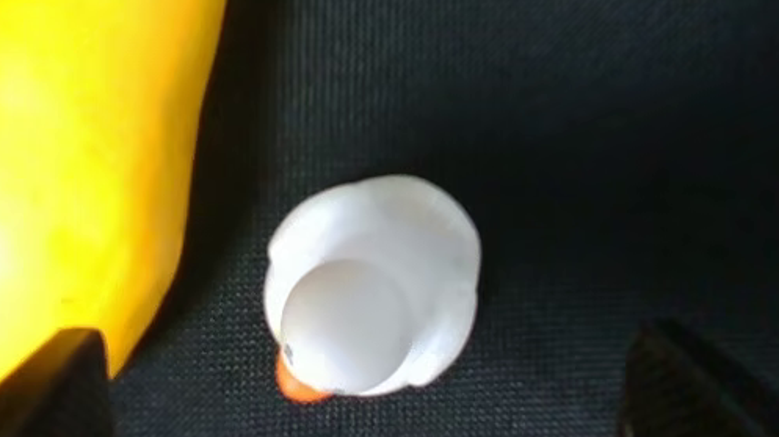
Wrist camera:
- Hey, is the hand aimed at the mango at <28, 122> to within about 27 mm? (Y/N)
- N
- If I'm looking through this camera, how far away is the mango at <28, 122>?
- 167 mm
